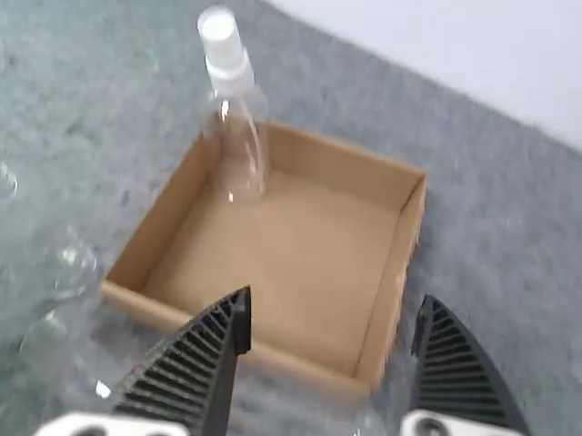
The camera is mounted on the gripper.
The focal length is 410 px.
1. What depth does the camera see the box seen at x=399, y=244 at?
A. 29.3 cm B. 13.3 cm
A.
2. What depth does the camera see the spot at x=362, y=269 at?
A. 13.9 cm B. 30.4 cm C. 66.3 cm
B.
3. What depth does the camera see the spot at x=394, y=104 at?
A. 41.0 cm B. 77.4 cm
A.
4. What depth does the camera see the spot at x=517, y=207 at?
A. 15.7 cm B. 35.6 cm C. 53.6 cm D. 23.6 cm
B.
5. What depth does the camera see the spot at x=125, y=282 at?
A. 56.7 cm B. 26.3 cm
B.
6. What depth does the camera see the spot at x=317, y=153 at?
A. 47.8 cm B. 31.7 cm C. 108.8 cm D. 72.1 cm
B.
